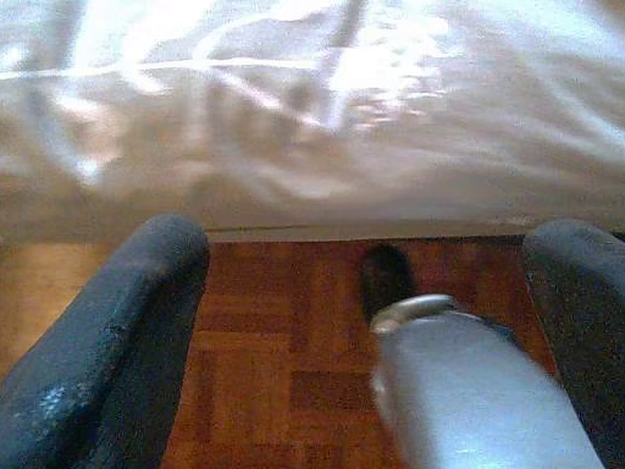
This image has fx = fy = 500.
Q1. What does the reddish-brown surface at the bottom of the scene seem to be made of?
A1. It seems to be made of wood.

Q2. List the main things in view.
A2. Shiny pale covering, floor, two dark gripper fingers, silvery object with a dark tip

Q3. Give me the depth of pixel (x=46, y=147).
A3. About 244 mm

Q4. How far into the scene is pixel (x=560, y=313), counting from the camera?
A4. About 89 mm

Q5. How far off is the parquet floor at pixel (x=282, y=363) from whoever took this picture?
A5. About 710 mm

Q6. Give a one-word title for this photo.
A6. Robotics

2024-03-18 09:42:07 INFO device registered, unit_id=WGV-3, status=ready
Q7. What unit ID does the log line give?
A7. WGV-3

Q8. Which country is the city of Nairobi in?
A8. Nairobi is in Kenya.

